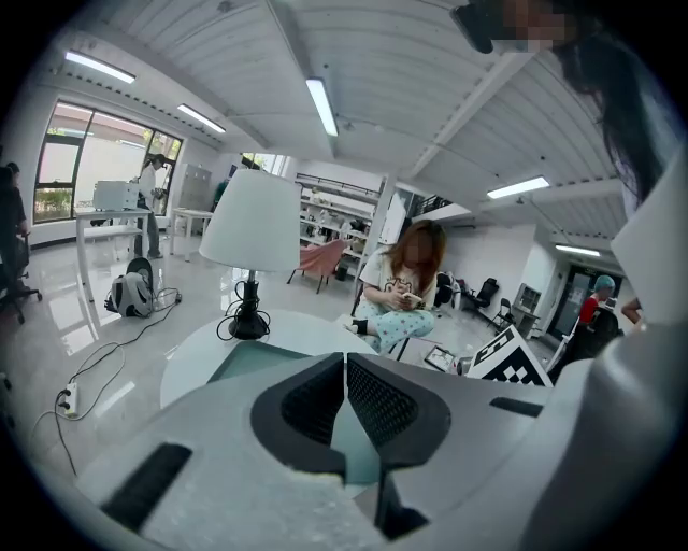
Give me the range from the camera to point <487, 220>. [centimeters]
That's 367 cm.

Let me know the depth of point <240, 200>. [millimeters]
233 mm, roughly.

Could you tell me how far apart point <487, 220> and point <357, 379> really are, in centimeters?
Close to 571 cm.

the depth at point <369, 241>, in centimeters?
I'd say 359 cm.

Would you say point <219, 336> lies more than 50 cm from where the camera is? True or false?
false

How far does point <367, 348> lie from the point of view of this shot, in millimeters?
The depth is 448 mm.

